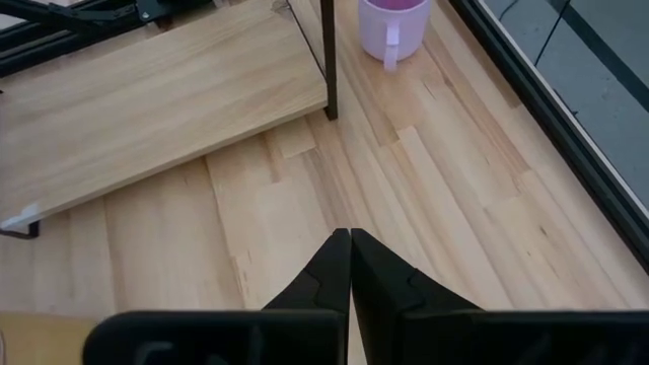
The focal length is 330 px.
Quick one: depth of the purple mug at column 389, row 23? 0.360 meters
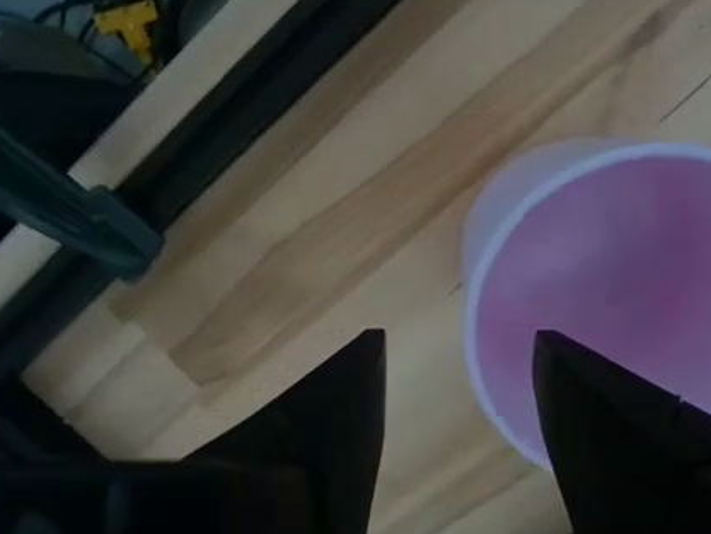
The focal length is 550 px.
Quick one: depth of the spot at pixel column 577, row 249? 0.197 meters
